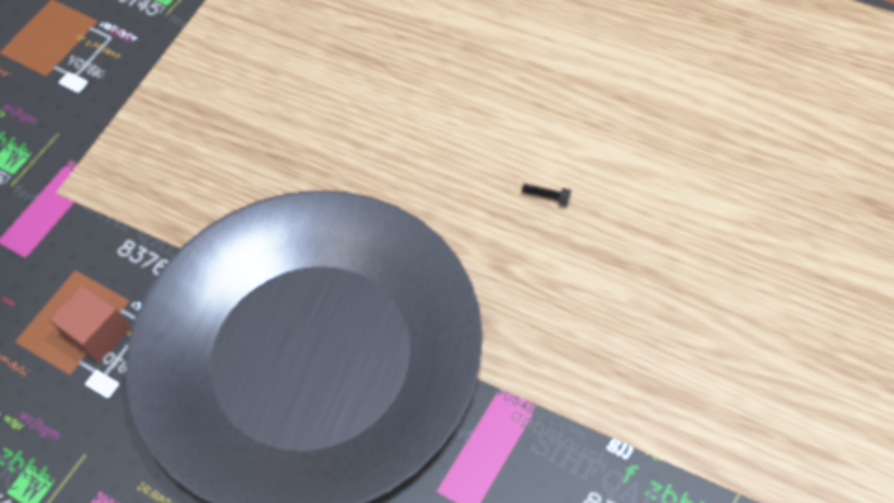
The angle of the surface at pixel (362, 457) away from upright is 67°.
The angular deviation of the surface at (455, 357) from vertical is 63°.
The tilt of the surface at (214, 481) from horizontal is 27°.
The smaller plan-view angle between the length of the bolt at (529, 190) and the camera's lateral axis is 18°.
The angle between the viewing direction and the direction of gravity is 30°.
